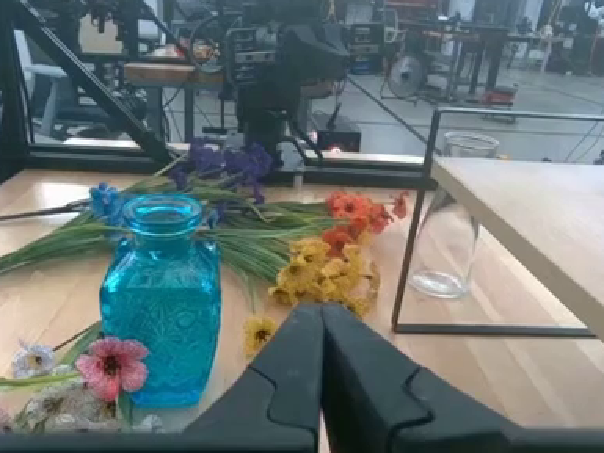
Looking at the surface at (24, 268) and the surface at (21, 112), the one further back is the surface at (21, 112).
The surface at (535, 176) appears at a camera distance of 33.2 centimeters.
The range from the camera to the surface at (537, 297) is 49.1 centimeters.
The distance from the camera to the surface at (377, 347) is 8.2 centimeters.
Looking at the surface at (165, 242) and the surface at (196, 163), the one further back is the surface at (196, 163).
